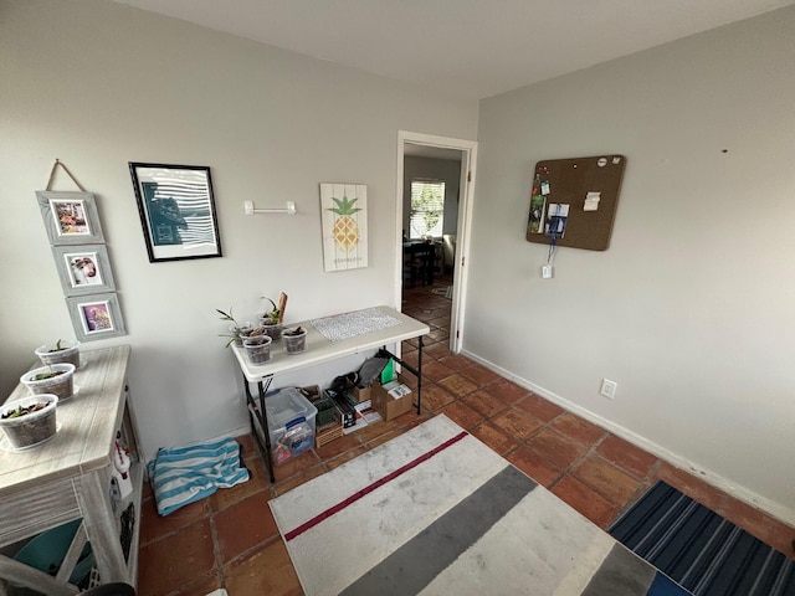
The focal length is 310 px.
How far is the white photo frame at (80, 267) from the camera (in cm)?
153.1
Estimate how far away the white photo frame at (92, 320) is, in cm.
160.1
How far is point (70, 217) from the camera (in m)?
1.46
